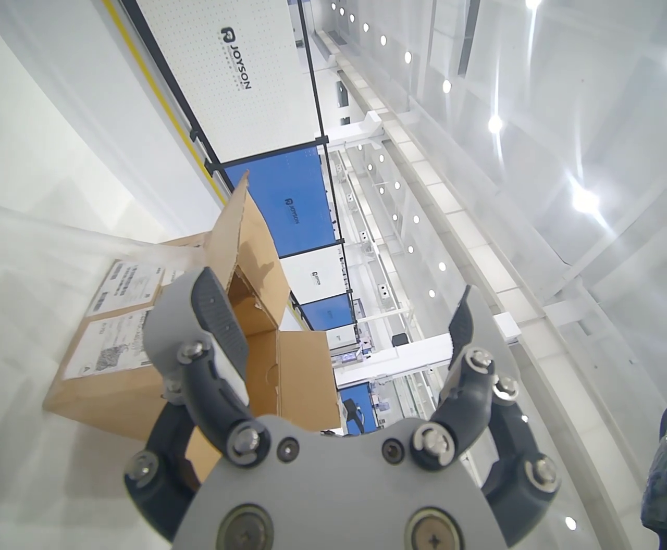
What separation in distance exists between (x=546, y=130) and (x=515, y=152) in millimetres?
651

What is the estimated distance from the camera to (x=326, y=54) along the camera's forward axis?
306.86 inches

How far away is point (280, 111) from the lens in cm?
209.6

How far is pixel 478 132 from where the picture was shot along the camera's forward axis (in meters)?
4.880

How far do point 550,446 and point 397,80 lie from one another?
29.961 feet

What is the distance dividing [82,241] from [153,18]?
2.222 meters

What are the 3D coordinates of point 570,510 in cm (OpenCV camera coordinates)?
(418.6, 430.7, 389.2)

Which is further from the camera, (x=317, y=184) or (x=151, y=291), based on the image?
(x=317, y=184)

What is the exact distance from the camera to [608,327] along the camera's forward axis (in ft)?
11.834

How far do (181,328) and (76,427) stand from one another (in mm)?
348

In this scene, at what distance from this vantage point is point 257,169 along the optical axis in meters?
2.445

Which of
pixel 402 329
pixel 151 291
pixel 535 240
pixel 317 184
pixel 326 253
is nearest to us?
pixel 151 291

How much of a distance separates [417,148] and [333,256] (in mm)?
4656

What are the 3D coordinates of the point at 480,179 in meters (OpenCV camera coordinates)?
(2.930, -1.991, 5.131)

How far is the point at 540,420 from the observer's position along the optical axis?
4514 mm

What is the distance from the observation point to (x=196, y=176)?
212.1cm

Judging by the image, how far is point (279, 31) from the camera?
1.682 metres

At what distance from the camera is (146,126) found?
158.3cm

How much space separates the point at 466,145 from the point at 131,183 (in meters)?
5.990

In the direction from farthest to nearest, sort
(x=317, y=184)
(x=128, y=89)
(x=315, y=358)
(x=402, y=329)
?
1. (x=402, y=329)
2. (x=317, y=184)
3. (x=128, y=89)
4. (x=315, y=358)

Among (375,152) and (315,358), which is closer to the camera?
(315,358)

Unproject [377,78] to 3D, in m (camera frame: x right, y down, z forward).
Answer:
(1.089, -5.857, 7.213)
